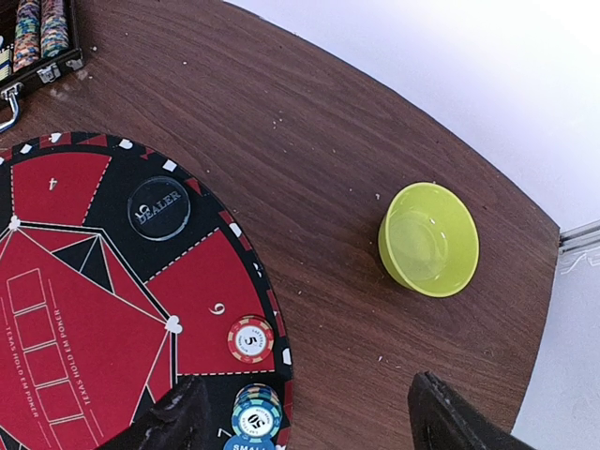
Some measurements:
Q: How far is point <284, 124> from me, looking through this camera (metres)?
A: 0.343 m
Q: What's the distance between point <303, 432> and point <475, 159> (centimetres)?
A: 40.5 cm
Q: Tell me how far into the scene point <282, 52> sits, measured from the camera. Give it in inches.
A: 14.8 in
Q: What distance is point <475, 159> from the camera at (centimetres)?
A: 40.4 cm
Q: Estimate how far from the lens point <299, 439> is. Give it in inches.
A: 10.0 in
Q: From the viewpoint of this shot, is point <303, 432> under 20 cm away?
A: No
